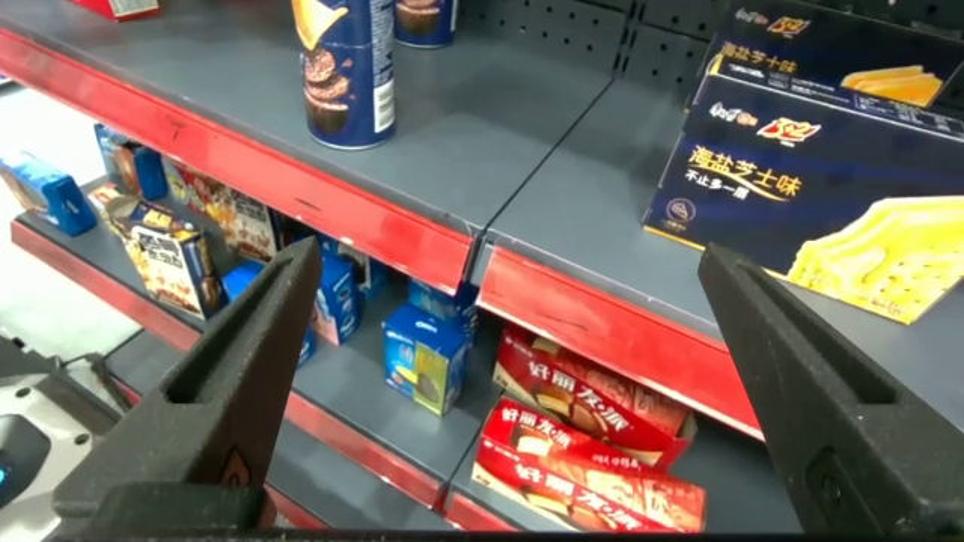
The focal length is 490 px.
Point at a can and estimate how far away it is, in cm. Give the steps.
Pixel: (342, 27)
Edge pixels: (303, 74), (391, 73)
Apparent span = √((391 - 303)² + (74 - 73)²) = 88 px
Physical span ≈ 5.6 cm
Depth = focal length · physical span / apparent span = 490 · 5.6 / 88 = 31.2 cm
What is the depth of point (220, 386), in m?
0.08
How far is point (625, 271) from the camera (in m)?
0.28
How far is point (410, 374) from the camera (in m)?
0.61
